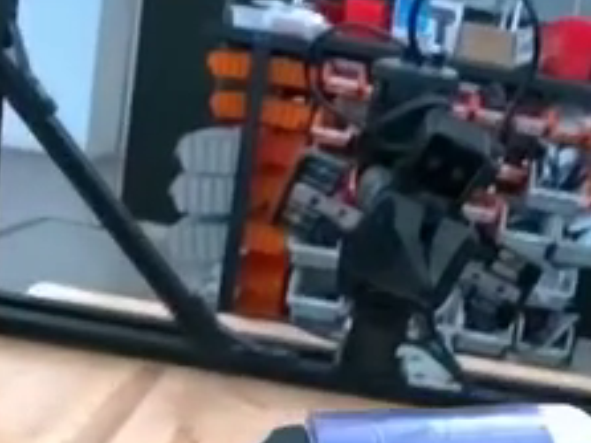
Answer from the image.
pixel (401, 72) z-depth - 612 millimetres
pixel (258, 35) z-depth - 2521 millimetres
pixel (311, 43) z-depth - 2411 millimetres
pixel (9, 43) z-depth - 726 millimetres
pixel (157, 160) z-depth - 4026 millimetres
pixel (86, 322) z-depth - 774 millimetres
